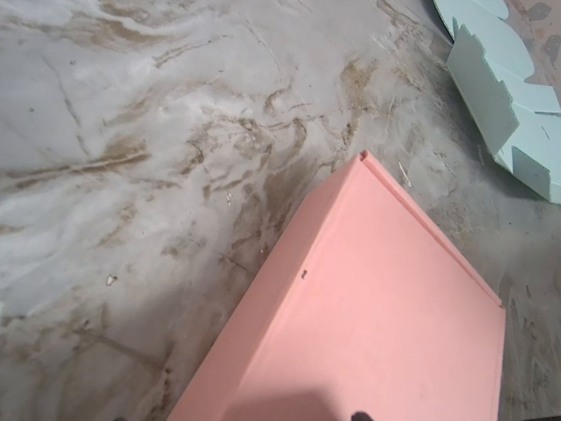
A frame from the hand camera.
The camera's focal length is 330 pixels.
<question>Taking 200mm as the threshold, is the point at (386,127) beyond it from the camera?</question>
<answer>yes</answer>
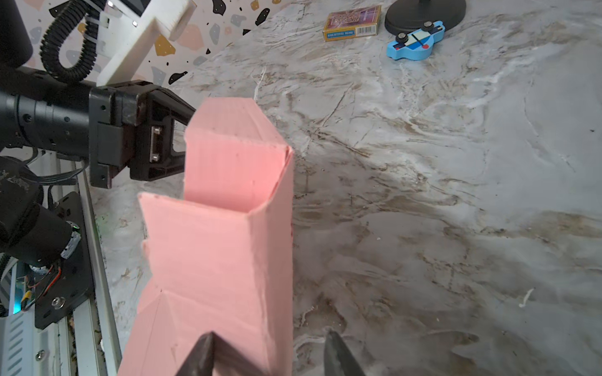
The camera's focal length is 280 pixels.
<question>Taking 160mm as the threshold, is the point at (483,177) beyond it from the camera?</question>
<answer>yes</answer>
